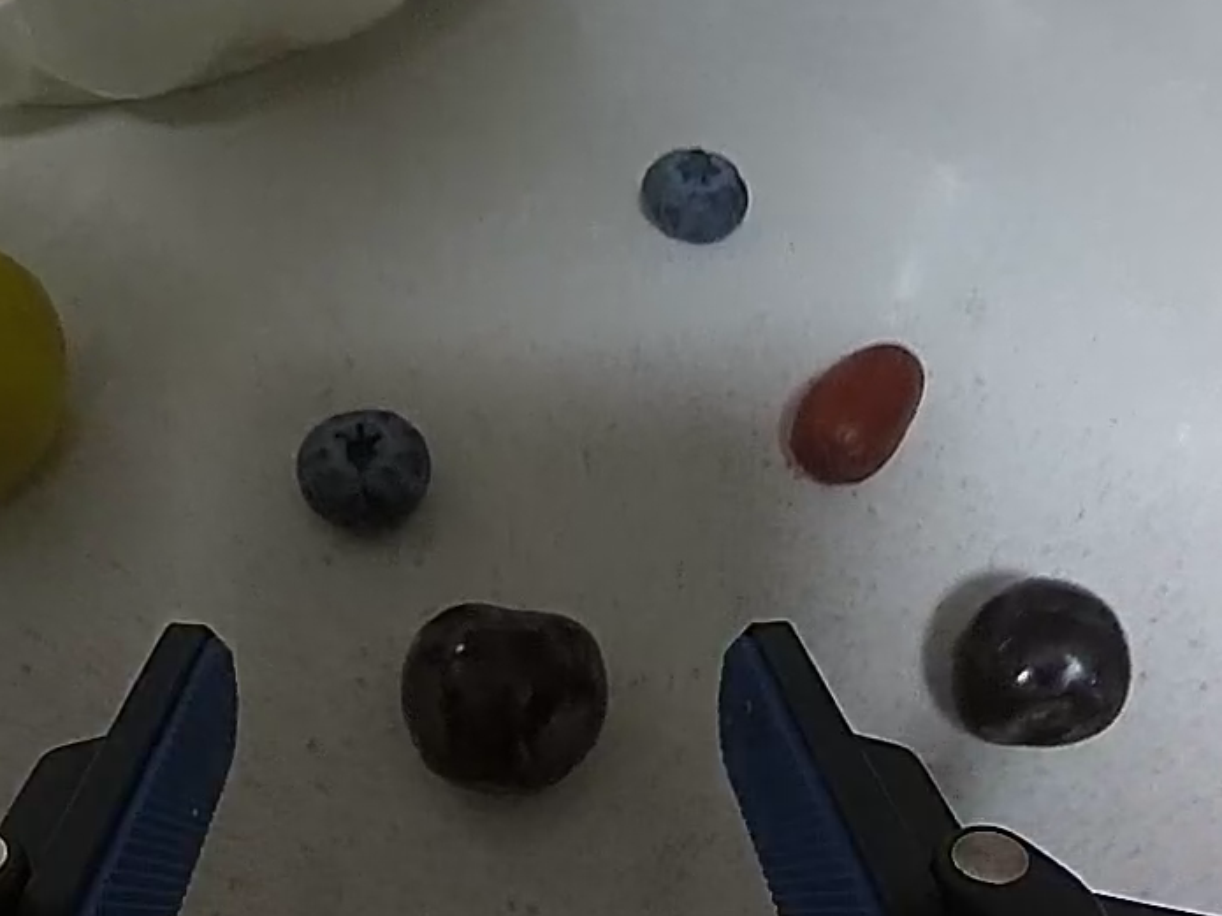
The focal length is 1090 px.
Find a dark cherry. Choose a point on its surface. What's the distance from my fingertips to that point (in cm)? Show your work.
Where the fingertips would meet: pixel (487, 653), depth: about 12.9 cm
Dark cherry: pixel (503, 695), depth: about 14.2 cm
Ahead = object depth - fingertip depth = 14.2 - 12.9 = 1.3 cm
Right of the fingertips: about 0.2 cm
Down from the fingertips: about 1.0 cm
Distance = sqrt(ahead^2 + right^2 + down^2) = sqrt(1.3^2 + 0.2^2 + 1.0^2) = 1.7 cm
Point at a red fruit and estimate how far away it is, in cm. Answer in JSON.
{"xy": [855, 414], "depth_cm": 18.1}
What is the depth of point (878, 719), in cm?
15.8
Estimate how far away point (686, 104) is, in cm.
26.1
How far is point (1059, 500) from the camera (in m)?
0.183
